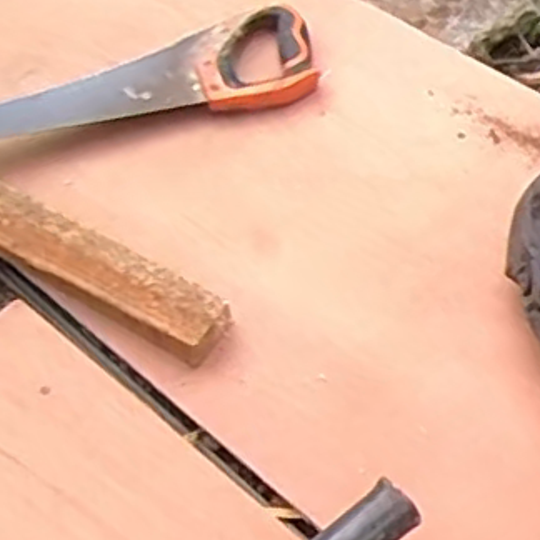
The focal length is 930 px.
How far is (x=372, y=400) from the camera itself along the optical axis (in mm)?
803

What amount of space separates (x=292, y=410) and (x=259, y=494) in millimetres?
75

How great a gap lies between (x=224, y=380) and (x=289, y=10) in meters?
0.429

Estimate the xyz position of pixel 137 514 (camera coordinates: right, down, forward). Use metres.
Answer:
(-0.065, 0.121, 0.470)

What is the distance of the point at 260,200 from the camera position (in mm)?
902

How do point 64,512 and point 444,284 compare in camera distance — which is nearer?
point 64,512

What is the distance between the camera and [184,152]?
94.0cm

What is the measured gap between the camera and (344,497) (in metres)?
0.768

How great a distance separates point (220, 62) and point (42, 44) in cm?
21.3

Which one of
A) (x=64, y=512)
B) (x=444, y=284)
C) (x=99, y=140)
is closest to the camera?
(x=64, y=512)

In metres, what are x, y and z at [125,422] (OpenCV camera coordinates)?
(-0.075, 0.081, 0.501)

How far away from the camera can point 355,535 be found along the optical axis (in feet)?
1.378

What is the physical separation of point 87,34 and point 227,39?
171 mm

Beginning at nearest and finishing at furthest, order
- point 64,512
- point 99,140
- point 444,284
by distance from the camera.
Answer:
point 64,512, point 444,284, point 99,140

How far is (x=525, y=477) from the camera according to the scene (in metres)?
0.755

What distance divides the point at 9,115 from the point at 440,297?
46.2cm

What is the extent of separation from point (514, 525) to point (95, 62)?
26.88 inches

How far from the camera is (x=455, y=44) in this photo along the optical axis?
1.066 metres

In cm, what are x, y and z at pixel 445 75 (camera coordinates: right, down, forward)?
(18.9, -20.8, 98.3)

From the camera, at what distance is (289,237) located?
0.877 meters

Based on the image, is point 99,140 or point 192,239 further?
point 99,140

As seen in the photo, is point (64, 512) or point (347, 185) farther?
point (347, 185)

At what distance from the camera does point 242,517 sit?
1.506 feet
